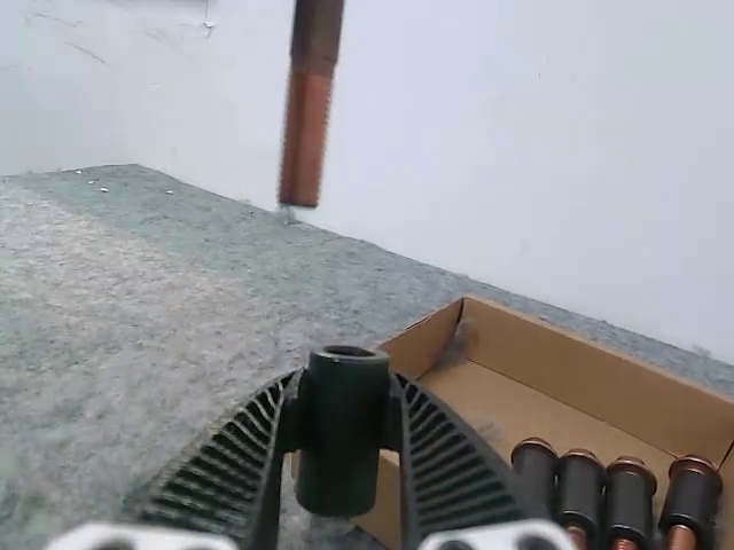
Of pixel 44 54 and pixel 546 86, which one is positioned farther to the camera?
pixel 44 54

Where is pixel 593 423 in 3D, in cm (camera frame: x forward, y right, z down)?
(27.6, 11.4, 7.9)

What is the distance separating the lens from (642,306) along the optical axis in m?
0.39

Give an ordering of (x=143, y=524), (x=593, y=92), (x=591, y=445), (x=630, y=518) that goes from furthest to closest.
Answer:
(x=593, y=92) > (x=591, y=445) > (x=630, y=518) > (x=143, y=524)

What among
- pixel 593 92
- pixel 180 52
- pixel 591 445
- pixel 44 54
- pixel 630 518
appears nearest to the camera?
pixel 630 518

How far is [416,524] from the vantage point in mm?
78

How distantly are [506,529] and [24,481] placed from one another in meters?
0.20

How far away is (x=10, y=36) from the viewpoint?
70.4 cm

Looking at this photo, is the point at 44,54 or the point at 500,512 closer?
the point at 500,512

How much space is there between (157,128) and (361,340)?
16.92 inches

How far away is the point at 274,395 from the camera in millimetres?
114

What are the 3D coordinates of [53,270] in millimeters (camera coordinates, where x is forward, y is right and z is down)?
(354, -222, -3)

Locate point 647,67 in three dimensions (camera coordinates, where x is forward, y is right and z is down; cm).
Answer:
(34.5, 17.9, -13.9)

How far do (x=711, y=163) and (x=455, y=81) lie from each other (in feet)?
0.63

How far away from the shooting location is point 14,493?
7.37 inches

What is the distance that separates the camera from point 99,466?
0.20 meters

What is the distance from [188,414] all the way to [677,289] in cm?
33.5

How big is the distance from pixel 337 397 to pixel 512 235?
336mm

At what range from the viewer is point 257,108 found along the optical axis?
1.714ft

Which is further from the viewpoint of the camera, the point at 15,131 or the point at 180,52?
the point at 15,131

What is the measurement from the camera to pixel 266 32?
491 mm

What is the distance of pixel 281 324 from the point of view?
1.080 feet

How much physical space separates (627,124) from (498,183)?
100 mm
